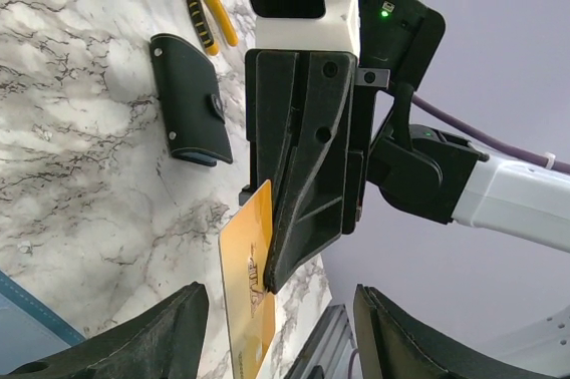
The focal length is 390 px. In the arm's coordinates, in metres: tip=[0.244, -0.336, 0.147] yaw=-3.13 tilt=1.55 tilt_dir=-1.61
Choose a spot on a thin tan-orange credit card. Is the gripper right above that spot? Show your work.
Thin tan-orange credit card: pixel (244, 243)
Going straight down, the gripper lands at: (246, 302)
Offset right in the picture ≈ -0.018 m
Offset up in the picture ≈ 0.013 m
Picture right, in the arm's axes = (cos(yaw), sin(yaw)) = (cos(-3.13), sin(-3.13)) = (-1.000, -0.012)
Picture up, in the arm's axes = (-sin(yaw), cos(yaw)) = (0.012, -1.000)
Move = offset right * picture right + offset up * picture up = -0.018 * (-1.000, -0.012) + 0.013 * (0.012, -1.000) = (0.018, -0.013) m
Target = tip + move = (0.244, -0.336) + (0.018, -0.013) = (0.262, -0.349) m
Length of the move = sqrt(0.018^2 + (-0.013)^2) = 0.022 m
Lined up (within 0.02 m)? 0.022 >= 0.02, so no
